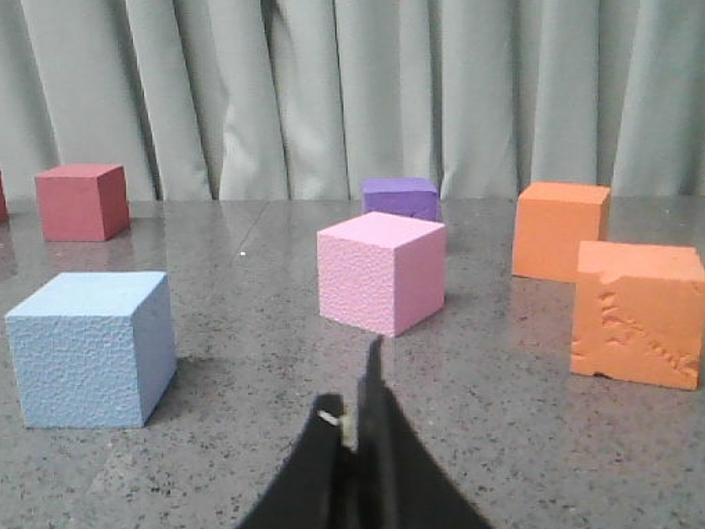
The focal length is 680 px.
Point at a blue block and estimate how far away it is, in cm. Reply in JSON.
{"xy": [90, 338], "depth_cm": 32.1}
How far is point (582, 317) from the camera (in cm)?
36.7
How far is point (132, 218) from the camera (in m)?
0.71
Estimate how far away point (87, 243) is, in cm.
62.8
